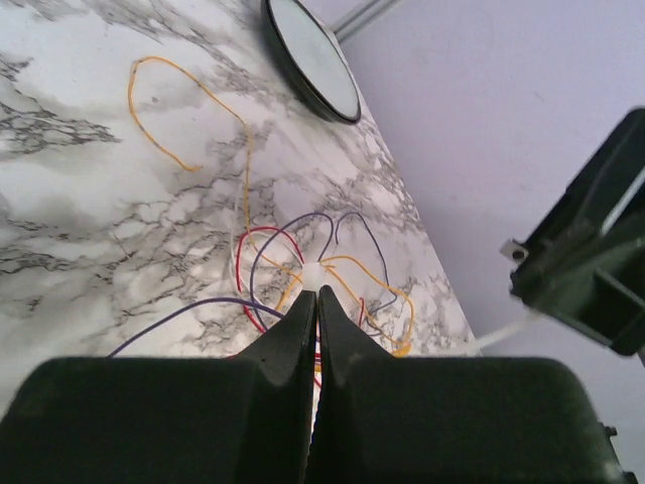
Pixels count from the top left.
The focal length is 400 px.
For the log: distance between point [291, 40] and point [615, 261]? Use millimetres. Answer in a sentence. The vector from point [291, 40] to point [615, 261] has a length of 451 mm.
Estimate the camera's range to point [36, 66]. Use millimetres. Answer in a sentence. Looking through the camera, point [36, 66] is about 214 mm away.
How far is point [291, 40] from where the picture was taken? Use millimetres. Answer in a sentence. The depth of point [291, 40] is 492 mm.
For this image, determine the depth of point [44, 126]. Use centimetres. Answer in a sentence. From the lens, point [44, 126] is about 20 cm away.
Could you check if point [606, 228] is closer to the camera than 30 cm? Yes.
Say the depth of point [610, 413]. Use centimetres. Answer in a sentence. From where the picture was taken, point [610, 413] is about 67 cm away.
